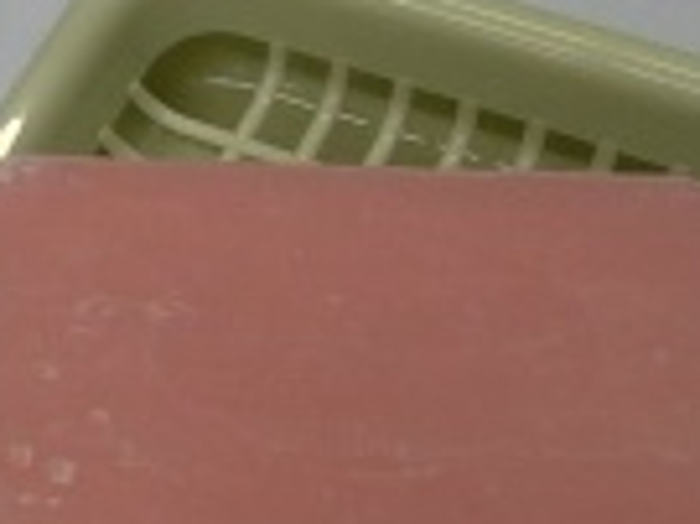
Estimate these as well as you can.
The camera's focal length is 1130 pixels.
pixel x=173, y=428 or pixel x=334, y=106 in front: pixel x=173, y=428
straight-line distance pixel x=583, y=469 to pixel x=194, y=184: 4.1 centimetres
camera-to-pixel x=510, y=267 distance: 9.3 centimetres
